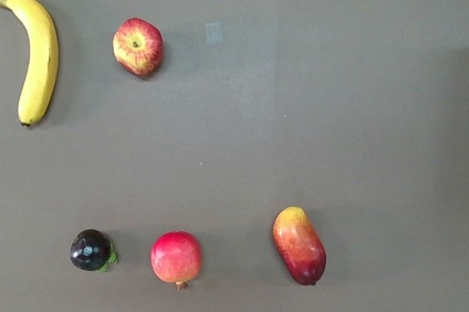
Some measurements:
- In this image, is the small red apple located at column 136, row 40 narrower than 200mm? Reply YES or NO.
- YES.
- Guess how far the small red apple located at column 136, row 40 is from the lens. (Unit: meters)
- ~0.580m.
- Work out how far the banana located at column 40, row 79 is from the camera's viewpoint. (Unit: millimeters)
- ~613mm.
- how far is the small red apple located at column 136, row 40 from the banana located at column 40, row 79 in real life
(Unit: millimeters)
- ~154mm.
